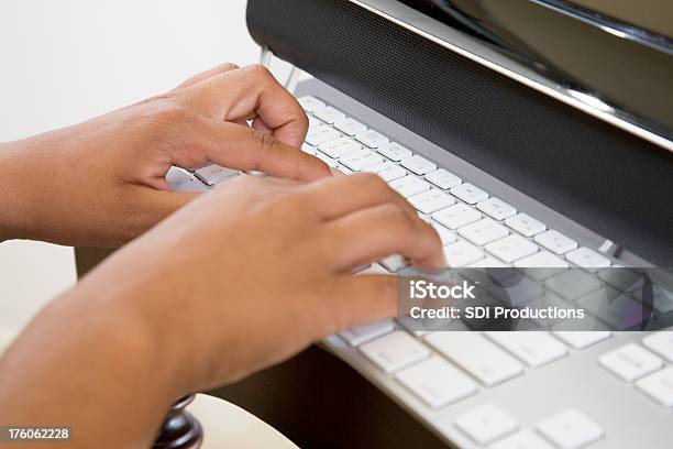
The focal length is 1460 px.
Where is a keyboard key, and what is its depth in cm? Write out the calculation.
Location: (476, 356)
Opposite edges: (429, 335), (518, 374)
Apparent size = √((518 − 429)² + (374 − 335)²) = 97 px
Actual size ≈ 3.5 cm
Distance from the camera = focal length × actual size ÷ apparent size = 1460 × 3.5 ÷ 97 = 52.7 cm
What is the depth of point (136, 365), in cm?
48.6
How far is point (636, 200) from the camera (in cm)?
58.3
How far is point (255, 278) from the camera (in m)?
0.51
